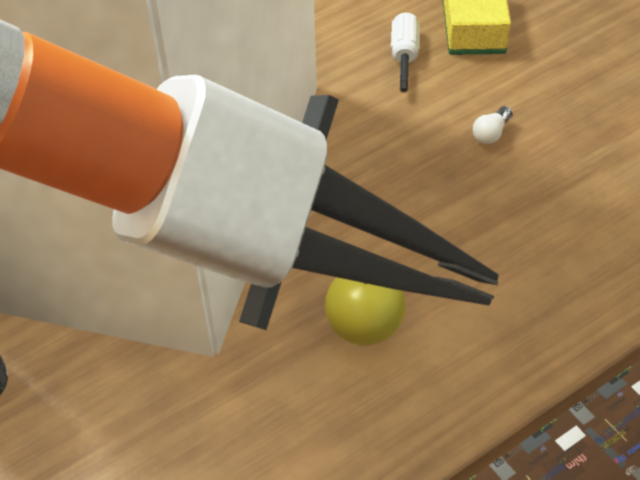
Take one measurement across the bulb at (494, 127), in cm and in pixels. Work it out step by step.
Real size ≈ 2.2 cm
Endpoints: (488, 115), (499, 137)
Size in pixels = sqrt((499 - 488)^2 + (137 - 115)^2) = 25 px
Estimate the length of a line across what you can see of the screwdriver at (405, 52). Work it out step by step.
Real size ≈ 2.4 cm
Endpoints: (392, 52), (417, 53)
Size in pixels = sqrt((417 - 392)^2 + (53 - 52)^2) = 25 px
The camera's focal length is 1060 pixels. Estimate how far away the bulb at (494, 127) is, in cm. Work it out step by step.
Distance from the camera = focal length * real size / size in pixels = 1060 * 2.2 / 25 = 93.3 cm
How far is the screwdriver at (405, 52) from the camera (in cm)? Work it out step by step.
Distance from the camera = focal length * real size / size in pixels = 1060 * 2.4 / 25 = 101.8 cm
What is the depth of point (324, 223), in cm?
90.4
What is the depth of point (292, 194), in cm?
40.2
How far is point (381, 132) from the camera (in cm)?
97.1
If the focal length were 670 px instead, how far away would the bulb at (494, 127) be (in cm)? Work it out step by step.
Distance from the camera = focal length * real size / size in pixels = 670 * 2.2 / 25 = 59.0 cm
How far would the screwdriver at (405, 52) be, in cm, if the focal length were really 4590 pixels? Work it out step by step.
Distance from the camera = focal length * real size / size in pixels = 4590 * 2.4 / 25 = 440.6 cm
